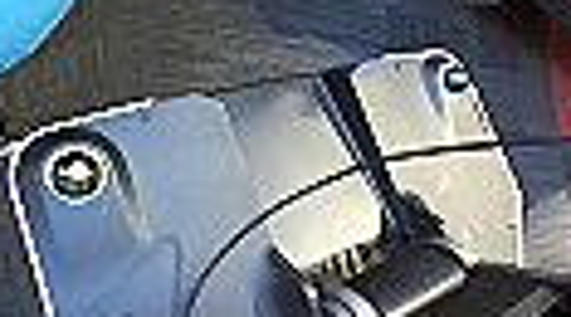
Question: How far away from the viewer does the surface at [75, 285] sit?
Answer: 15.3 in

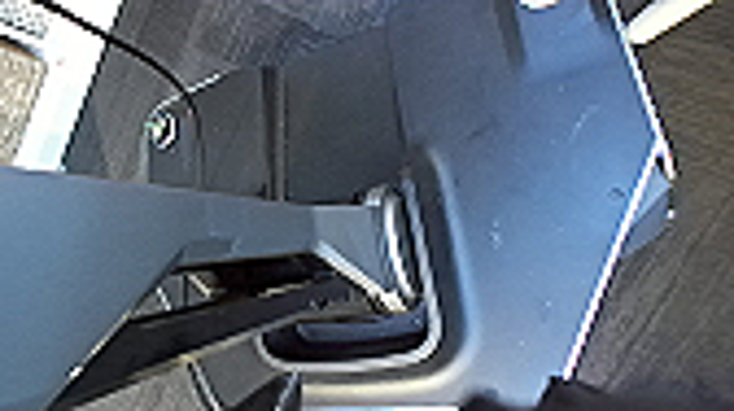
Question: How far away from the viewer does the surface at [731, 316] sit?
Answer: 22.1 in

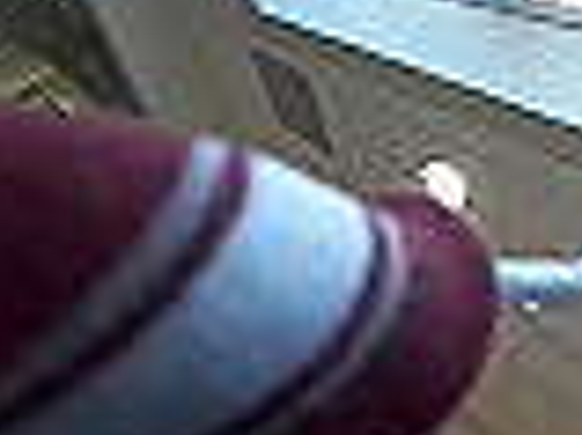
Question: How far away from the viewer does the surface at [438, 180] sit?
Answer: 105.1 in

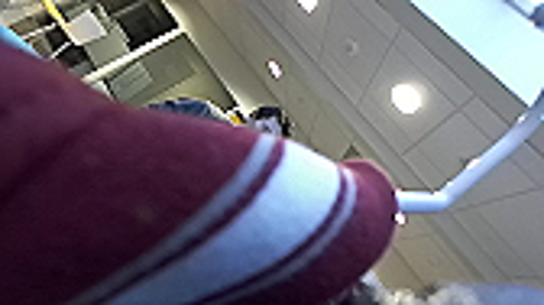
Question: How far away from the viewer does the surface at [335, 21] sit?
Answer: 84.8 in

